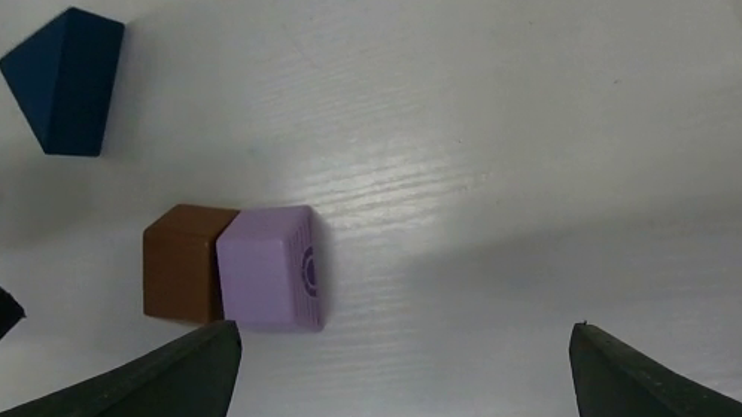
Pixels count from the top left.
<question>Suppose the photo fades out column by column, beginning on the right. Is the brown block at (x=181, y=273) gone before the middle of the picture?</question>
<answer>No</answer>
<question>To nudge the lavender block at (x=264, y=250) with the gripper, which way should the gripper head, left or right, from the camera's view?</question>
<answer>Left</answer>
